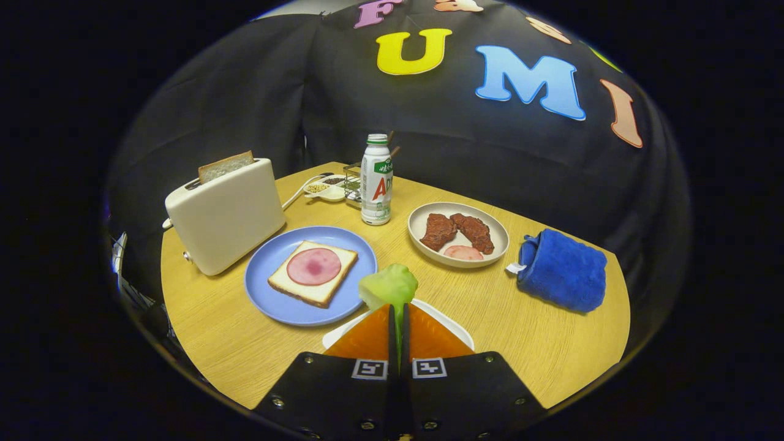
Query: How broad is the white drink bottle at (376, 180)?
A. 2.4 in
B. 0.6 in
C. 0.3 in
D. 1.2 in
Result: A
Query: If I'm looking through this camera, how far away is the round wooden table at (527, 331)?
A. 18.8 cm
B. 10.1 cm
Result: A
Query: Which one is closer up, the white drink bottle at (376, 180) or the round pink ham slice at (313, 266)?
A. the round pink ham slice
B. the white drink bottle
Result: A
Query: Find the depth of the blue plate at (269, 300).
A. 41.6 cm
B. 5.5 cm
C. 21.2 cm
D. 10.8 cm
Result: C
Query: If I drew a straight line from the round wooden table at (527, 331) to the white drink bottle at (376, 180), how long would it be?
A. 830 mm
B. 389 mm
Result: B
